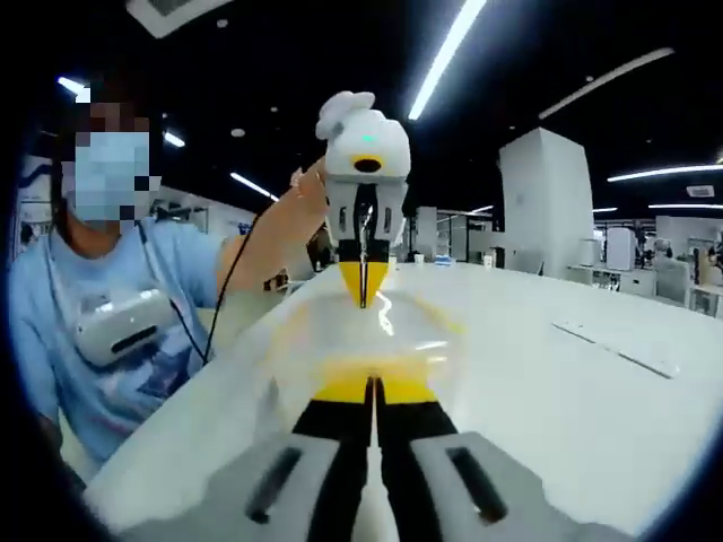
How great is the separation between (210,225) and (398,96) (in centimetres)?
459.4

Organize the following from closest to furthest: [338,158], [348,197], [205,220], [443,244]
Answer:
[338,158], [348,197], [205,220], [443,244]

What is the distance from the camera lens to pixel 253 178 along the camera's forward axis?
14.942ft

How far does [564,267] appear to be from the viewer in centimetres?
227.3

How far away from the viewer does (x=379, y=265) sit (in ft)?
0.757

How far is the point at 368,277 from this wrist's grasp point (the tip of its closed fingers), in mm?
117

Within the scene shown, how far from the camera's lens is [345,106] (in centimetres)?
16.6

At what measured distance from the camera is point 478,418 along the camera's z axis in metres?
0.159

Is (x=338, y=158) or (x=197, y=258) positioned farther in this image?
(x=197, y=258)

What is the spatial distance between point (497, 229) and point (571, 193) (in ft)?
5.195

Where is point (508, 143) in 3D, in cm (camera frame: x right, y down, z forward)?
(211.6, -206.3, 291.6)

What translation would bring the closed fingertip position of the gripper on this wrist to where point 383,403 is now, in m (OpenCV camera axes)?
(-0.008, -0.004, -0.043)

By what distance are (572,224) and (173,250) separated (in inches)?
140.83

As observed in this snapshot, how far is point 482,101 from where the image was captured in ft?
7.236

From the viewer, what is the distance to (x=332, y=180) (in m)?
0.217

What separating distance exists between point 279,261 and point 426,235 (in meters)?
5.870

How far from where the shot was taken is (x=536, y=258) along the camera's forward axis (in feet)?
4.946

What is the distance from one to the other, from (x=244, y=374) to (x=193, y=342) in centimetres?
15.3

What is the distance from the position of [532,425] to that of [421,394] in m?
0.138

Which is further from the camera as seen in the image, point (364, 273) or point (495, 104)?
point (495, 104)

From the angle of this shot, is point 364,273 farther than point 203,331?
No

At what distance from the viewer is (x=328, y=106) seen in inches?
6.61

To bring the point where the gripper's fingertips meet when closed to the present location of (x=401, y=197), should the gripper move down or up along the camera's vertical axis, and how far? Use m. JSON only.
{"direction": "up", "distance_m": 0.133}

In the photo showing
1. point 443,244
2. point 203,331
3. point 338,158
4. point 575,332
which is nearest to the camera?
point 338,158

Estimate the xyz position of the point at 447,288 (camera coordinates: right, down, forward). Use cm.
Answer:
(24.7, 5.0, 78.4)

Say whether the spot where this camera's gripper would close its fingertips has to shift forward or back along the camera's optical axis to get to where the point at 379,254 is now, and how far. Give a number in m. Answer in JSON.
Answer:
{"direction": "forward", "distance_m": 0.103}

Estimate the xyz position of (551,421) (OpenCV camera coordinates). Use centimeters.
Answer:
(14.9, 12.5, 12.8)
